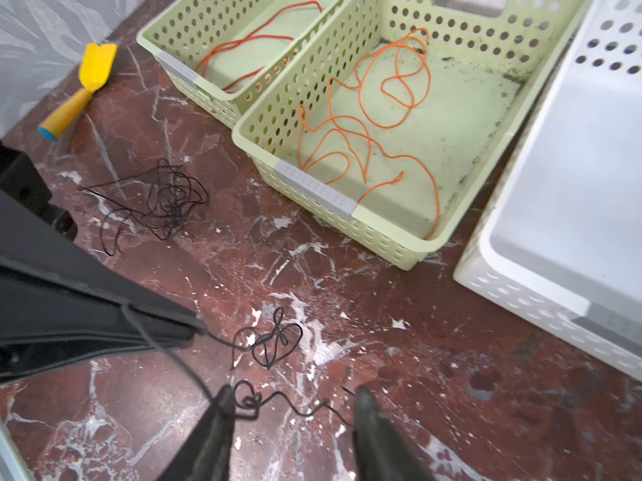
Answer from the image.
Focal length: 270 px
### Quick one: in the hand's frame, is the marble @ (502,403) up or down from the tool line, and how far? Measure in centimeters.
down 11.7

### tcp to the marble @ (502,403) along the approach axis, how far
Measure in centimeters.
7.6

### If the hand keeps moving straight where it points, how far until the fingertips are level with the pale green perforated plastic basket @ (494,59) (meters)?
0.314

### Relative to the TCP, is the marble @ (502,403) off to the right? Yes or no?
yes

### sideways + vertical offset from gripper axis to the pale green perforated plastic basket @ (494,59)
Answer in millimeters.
right 246 / up 125

